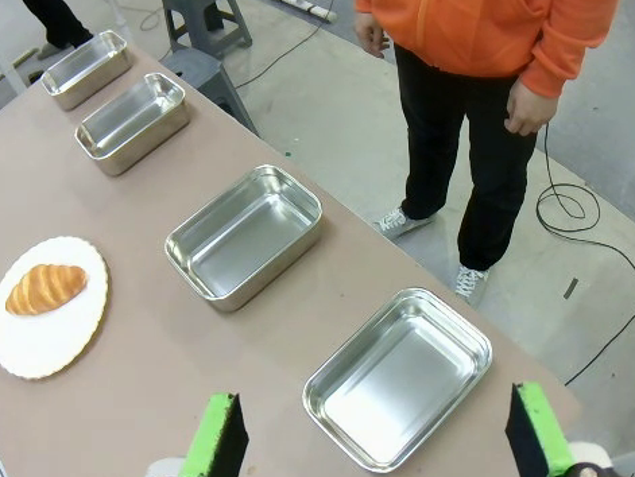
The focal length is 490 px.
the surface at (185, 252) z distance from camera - 623 millimetres
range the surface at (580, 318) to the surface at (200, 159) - 1312 millimetres
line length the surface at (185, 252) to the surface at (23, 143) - 522 millimetres
